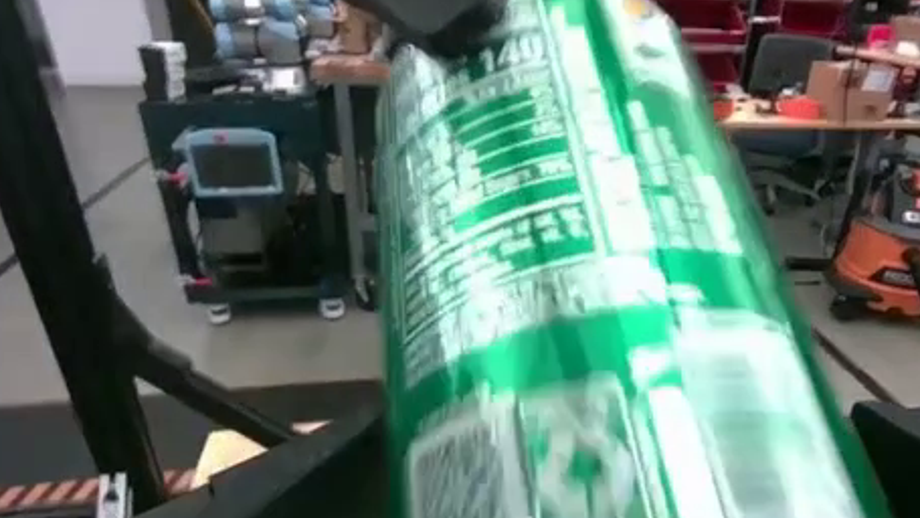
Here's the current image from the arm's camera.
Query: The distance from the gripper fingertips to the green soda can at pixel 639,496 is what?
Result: 4.3 cm
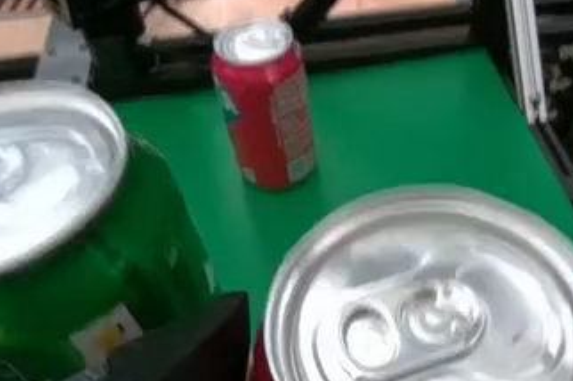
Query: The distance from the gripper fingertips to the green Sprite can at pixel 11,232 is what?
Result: 7.7 cm
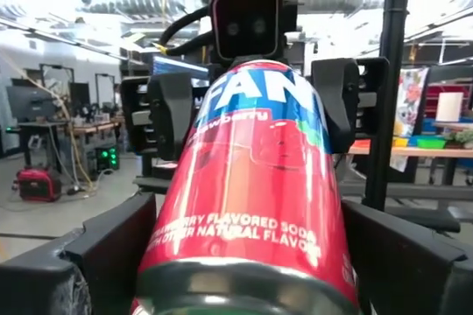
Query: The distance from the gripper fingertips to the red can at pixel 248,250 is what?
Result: 4.3 cm
